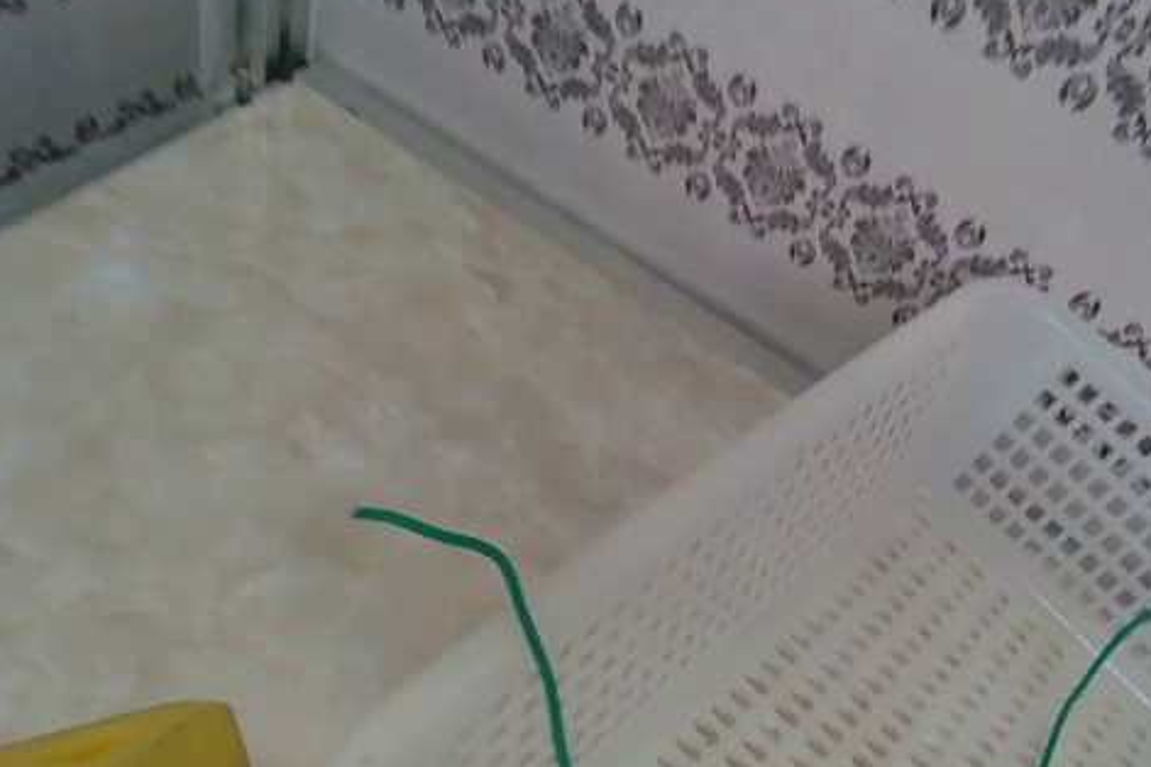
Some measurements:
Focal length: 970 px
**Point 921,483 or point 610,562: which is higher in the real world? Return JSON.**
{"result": "point 610,562"}

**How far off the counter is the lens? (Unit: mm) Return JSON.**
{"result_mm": 320}

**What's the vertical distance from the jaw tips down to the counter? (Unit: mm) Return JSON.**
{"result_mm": 232}

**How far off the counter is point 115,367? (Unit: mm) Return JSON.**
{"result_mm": 0}

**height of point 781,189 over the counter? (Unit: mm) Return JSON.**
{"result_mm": 65}

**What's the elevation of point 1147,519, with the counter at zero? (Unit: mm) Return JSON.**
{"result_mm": 67}

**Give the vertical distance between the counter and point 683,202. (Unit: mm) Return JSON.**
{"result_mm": 29}

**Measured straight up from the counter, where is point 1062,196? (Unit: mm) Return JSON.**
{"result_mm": 135}

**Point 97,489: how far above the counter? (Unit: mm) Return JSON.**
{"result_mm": 0}

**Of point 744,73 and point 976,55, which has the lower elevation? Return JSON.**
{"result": "point 744,73"}

